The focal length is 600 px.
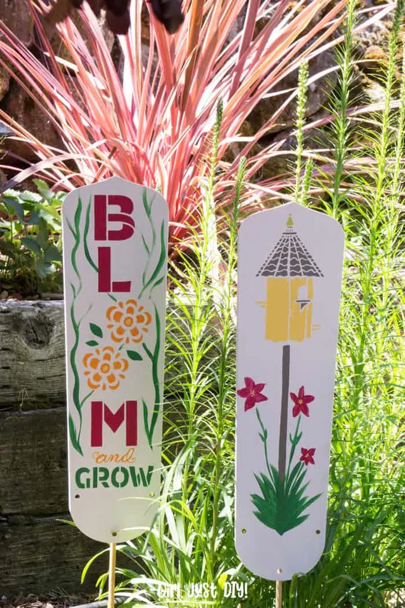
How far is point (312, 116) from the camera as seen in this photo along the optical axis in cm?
279

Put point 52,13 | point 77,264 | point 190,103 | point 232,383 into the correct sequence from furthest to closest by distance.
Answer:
point 190,103 > point 232,383 > point 77,264 > point 52,13

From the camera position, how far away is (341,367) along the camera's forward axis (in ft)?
3.94

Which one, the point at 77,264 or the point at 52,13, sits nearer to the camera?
the point at 52,13

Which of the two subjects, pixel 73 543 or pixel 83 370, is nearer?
pixel 83 370

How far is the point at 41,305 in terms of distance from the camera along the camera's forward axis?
4.64 ft

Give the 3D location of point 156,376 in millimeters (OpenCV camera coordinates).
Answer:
(-82, 128, 1073)

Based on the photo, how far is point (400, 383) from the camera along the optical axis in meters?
1.34

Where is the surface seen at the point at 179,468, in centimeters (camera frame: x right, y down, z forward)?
(-5, 32, 117)

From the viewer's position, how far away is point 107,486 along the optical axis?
42.1 inches

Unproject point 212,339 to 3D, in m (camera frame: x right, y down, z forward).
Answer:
(0.03, 0.09, 1.56)

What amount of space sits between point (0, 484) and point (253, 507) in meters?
0.75

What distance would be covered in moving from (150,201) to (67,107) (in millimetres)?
1049

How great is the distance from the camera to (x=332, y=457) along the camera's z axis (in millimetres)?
1158

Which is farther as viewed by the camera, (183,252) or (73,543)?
(183,252)

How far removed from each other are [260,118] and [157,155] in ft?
3.85

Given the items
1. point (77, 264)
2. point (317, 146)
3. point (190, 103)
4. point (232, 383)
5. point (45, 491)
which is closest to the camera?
point (77, 264)

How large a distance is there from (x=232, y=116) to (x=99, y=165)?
0.54 m

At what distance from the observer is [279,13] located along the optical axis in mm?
1724

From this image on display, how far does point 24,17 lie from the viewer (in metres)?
2.38

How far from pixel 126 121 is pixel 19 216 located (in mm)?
443

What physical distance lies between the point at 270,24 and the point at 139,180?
0.57 meters

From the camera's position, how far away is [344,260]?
127 cm
